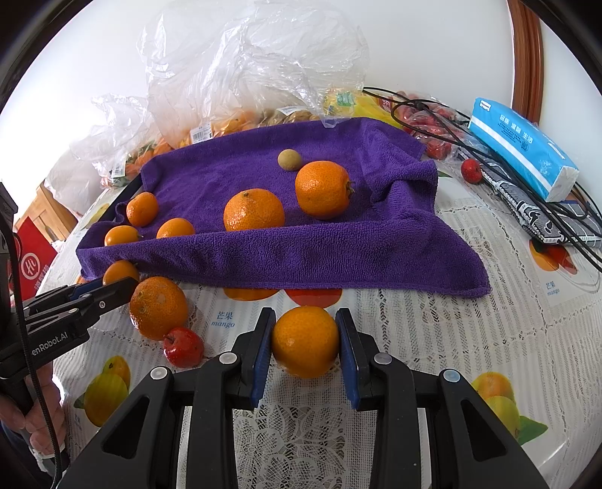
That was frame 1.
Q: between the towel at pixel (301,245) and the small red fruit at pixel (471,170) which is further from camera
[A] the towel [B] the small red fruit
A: [B] the small red fruit
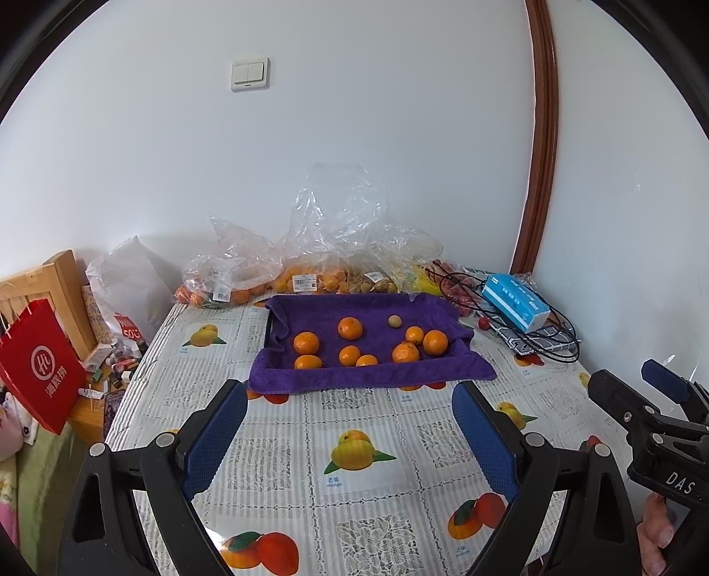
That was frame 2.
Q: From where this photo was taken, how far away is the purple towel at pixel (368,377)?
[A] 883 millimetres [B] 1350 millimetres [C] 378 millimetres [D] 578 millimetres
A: [C] 378 millimetres
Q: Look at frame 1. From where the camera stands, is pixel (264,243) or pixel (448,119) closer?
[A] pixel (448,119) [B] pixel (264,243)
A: [B] pixel (264,243)
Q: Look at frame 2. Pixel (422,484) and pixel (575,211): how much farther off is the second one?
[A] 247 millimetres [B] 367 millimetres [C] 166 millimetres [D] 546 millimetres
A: [A] 247 millimetres
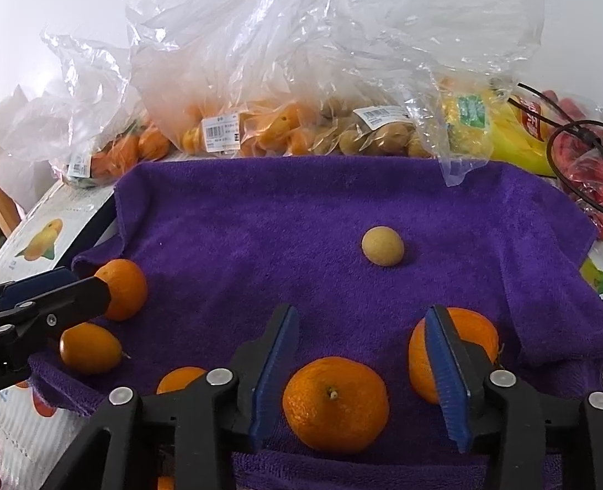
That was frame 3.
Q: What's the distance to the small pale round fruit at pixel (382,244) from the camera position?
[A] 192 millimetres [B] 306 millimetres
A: [A] 192 millimetres
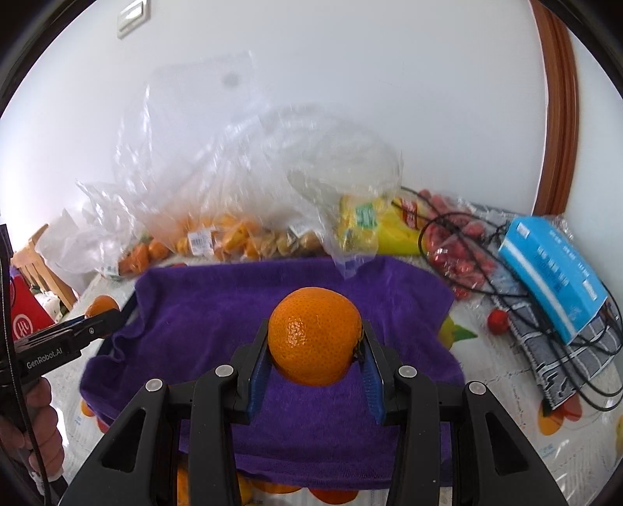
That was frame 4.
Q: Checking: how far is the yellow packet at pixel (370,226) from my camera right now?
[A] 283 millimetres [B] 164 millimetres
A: [A] 283 millimetres
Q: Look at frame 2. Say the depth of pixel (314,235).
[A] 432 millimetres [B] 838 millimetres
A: [A] 432 millimetres
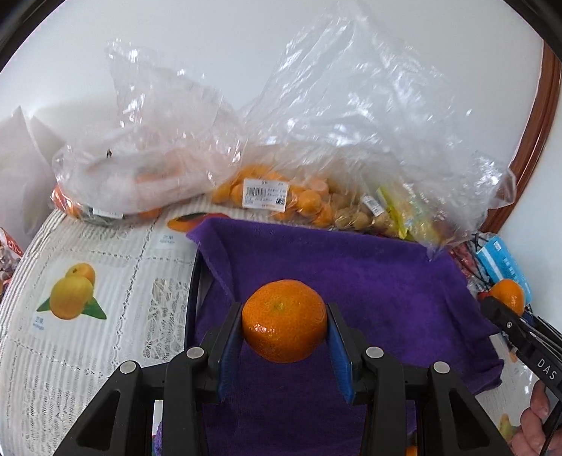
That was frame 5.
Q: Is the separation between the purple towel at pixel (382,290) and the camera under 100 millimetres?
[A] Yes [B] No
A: [B] No
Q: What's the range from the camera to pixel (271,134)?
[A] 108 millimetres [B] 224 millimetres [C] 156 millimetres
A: [C] 156 millimetres
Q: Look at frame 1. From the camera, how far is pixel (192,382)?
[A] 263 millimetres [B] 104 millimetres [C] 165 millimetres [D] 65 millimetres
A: [D] 65 millimetres
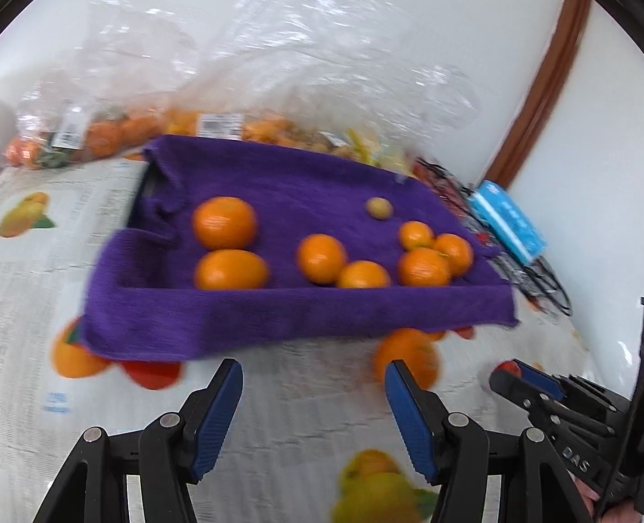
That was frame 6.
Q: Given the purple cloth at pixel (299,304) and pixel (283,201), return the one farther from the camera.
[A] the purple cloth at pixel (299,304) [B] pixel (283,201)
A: [B] pixel (283,201)
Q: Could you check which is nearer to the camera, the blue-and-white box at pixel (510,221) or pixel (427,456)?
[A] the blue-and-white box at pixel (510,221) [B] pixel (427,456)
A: [B] pixel (427,456)
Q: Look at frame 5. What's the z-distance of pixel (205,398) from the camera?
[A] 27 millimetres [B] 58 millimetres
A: [B] 58 millimetres
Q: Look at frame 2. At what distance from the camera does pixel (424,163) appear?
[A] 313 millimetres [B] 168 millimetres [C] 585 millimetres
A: [C] 585 millimetres
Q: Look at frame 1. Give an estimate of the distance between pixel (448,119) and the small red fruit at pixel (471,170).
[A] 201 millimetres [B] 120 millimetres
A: [B] 120 millimetres
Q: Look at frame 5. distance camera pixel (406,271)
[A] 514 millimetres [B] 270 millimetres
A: [B] 270 millimetres
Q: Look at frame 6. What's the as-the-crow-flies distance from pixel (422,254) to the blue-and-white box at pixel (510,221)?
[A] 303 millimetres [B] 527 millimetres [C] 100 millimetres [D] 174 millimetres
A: [A] 303 millimetres
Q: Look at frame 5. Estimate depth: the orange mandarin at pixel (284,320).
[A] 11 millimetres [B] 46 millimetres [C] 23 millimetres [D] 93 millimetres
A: [D] 93 millimetres
